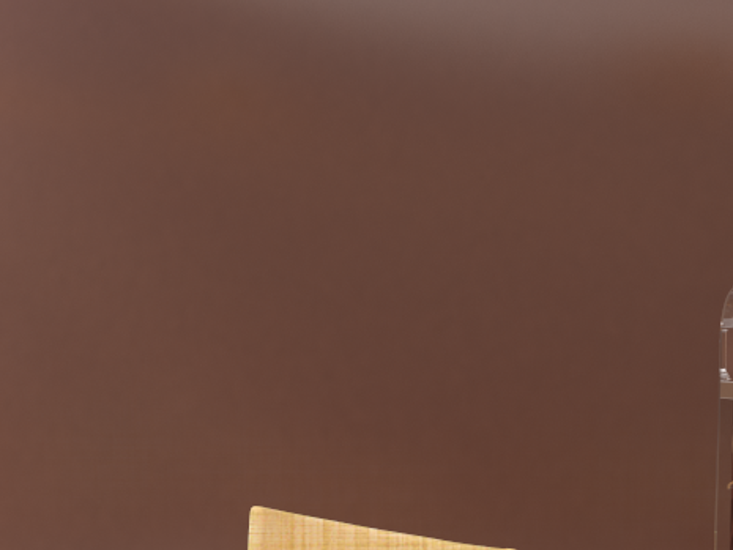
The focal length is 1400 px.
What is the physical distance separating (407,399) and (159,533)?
1119 millimetres

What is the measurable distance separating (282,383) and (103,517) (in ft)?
3.02

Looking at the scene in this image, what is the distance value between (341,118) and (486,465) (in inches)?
48.5

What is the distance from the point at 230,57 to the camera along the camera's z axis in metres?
4.94

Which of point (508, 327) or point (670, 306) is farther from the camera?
point (508, 327)

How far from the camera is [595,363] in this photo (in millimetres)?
4022

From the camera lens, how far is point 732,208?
3.77 m

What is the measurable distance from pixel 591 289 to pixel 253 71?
4.98 feet

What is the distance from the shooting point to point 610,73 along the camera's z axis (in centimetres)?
405

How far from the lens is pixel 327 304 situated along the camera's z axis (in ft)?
15.2

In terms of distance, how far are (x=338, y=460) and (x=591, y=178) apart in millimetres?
1234

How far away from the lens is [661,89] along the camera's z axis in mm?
3943

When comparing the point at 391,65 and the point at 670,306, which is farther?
the point at 391,65

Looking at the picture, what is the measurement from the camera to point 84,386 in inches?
203

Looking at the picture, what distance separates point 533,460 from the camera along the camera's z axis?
163 inches

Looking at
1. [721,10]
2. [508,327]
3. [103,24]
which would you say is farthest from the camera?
[103,24]

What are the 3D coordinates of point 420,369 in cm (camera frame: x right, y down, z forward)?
(16, 29, 440)

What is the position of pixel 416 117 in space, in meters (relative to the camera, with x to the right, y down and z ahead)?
(0.16, -0.50, 4.48)

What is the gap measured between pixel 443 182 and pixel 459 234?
18cm

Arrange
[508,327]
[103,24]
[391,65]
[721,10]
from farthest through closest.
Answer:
[103,24], [391,65], [508,327], [721,10]

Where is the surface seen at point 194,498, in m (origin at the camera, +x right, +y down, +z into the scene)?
(-0.59, 0.77, 4.86)

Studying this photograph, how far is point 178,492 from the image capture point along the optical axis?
4.90m

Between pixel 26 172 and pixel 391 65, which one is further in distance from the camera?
pixel 26 172
